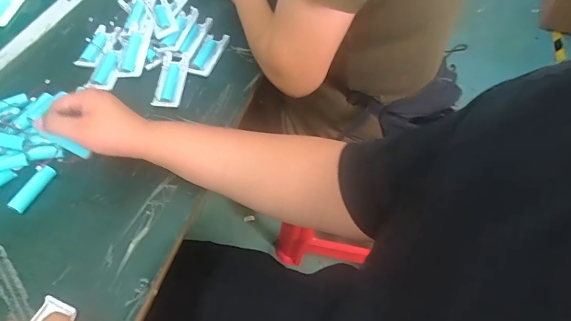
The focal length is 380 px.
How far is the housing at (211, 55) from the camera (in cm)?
65.2
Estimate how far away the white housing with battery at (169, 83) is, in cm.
60.9
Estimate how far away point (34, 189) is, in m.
0.49
